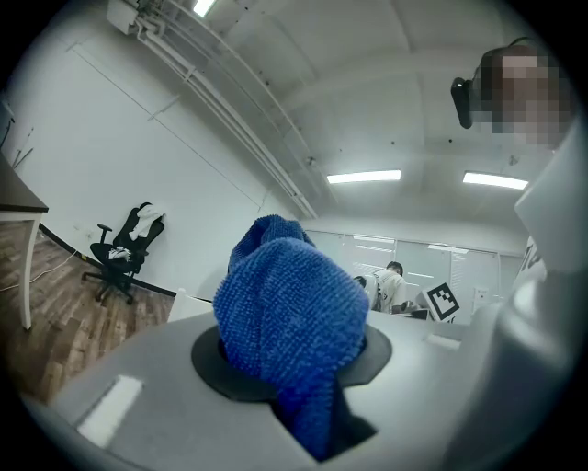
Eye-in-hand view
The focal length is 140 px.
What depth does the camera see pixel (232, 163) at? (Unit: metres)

Roughly 2.326 m.

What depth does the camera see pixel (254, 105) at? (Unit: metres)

Roughly 1.986 m.

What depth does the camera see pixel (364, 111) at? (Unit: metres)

Roughly 1.752 m.

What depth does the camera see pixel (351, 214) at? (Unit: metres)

Roughly 3.184 m.

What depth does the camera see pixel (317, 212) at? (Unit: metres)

Roughly 3.794 m.

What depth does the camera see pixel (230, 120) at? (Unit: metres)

Roughly 1.651 m.

